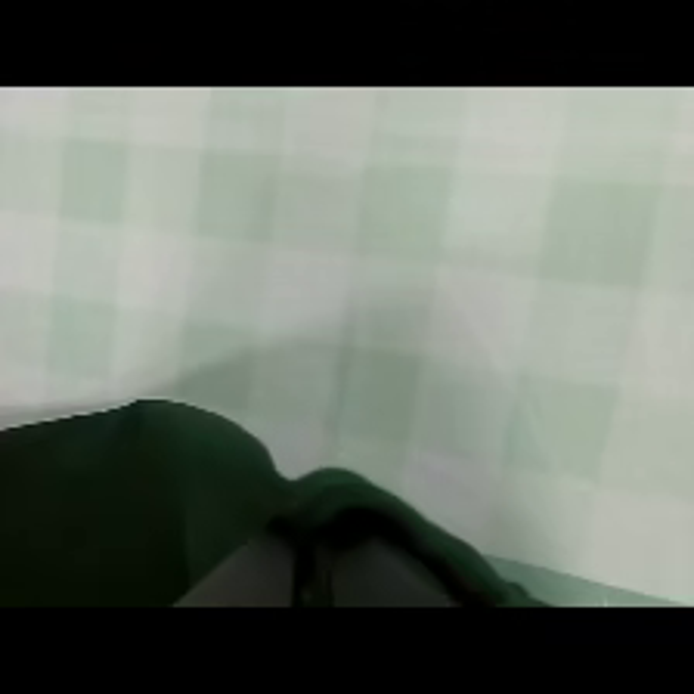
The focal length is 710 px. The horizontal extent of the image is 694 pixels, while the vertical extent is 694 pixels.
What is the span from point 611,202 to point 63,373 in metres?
0.265

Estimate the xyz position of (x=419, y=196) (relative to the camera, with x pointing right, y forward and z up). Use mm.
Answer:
(49, 295, 79)

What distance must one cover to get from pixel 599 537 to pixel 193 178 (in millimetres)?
235

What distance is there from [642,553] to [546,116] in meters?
0.175

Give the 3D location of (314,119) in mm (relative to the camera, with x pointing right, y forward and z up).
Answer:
(6, 307, 115)

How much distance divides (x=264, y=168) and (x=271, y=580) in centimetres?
22.2

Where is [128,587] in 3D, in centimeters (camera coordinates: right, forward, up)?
(-8.2, 33.8, -9.5)

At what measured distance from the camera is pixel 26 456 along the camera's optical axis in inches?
14.05

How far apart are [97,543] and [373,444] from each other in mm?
143

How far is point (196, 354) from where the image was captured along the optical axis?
33.8 cm

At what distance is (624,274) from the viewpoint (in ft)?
0.893

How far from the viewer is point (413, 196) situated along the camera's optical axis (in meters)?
0.296

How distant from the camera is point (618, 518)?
283mm

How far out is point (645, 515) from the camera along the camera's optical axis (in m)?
0.279

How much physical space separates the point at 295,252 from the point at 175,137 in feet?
0.264

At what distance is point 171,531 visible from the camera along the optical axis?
33.3 centimetres

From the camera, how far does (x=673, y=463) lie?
0.274 m

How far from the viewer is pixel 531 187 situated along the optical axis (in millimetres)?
280
